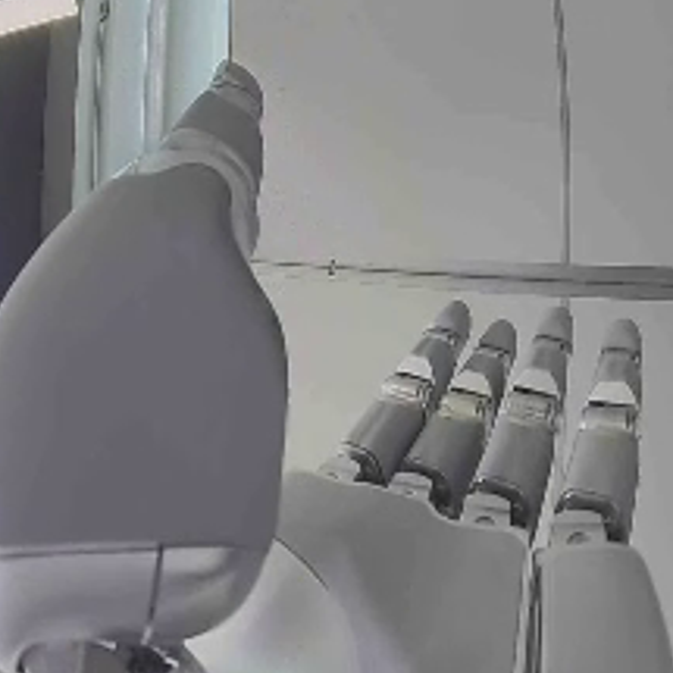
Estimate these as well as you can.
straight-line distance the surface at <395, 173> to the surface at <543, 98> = 12.8 inches.
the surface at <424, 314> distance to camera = 34.7 inches.
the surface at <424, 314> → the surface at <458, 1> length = 20.4 inches.
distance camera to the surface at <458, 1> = 28.1 inches.
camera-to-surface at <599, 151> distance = 26.2 inches.
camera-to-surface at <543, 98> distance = 27.2 inches.
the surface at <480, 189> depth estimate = 31.0 inches.
